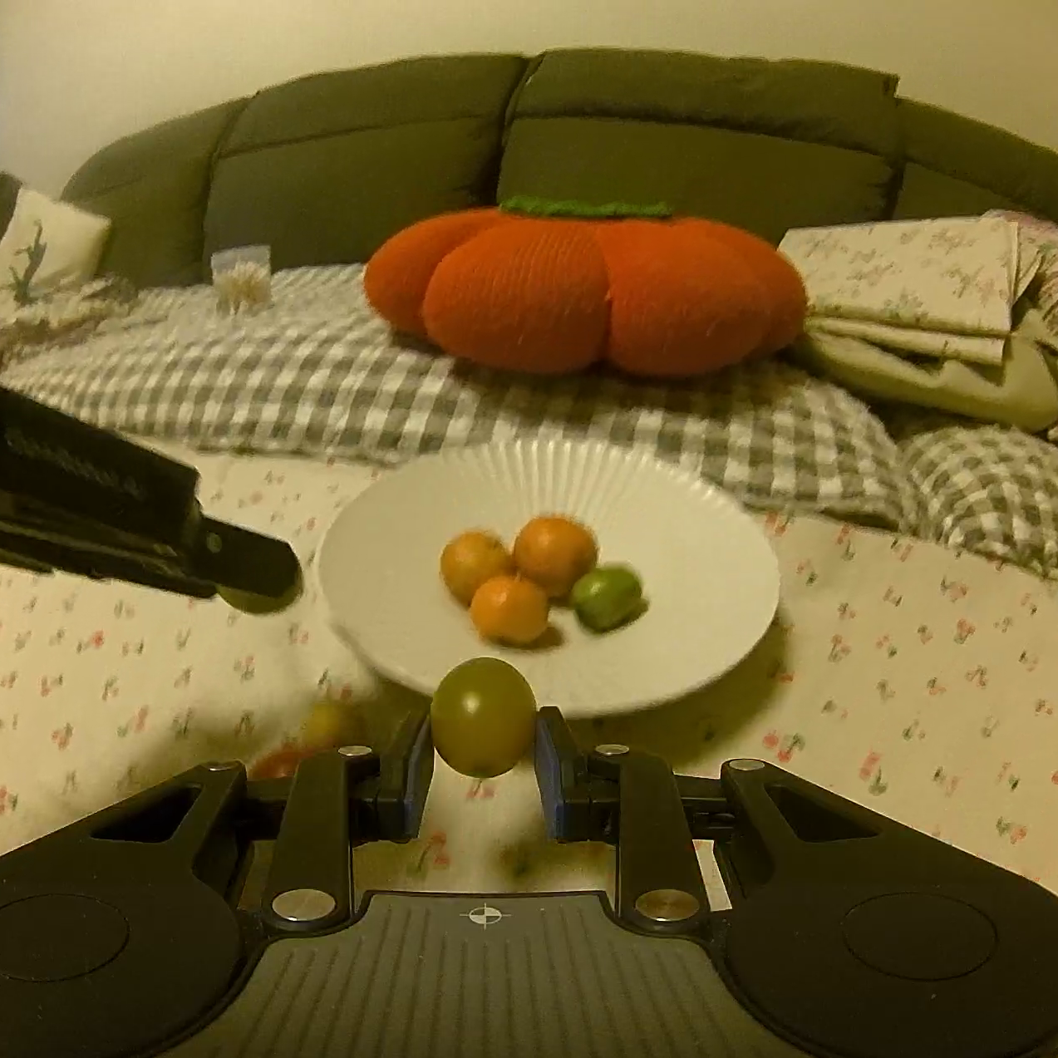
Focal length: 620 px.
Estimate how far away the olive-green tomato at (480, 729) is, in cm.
14.6
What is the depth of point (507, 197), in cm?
82.8
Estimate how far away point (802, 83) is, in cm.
59.7
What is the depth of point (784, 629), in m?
0.289
